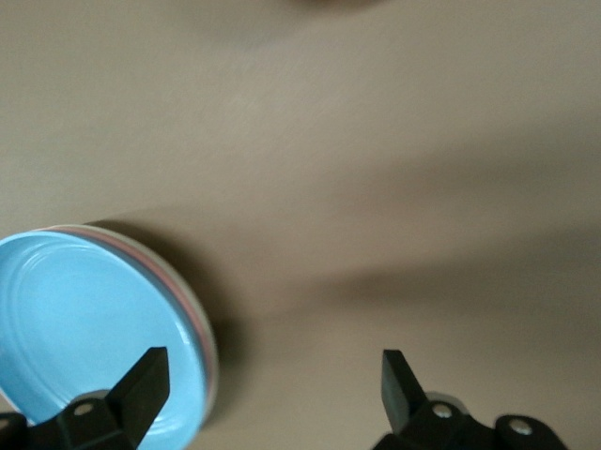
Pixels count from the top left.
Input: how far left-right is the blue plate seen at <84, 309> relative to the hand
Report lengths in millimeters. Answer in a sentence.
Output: The left/right gap between the gripper fingers and the blue plate seen at <84, 309> measures 157 millimeters left.
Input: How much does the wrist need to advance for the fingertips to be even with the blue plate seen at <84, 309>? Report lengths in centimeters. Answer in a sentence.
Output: The blue plate seen at <84, 309> lies ahead of the gripper tips, along the gripper axis, by 11.6 centimeters.
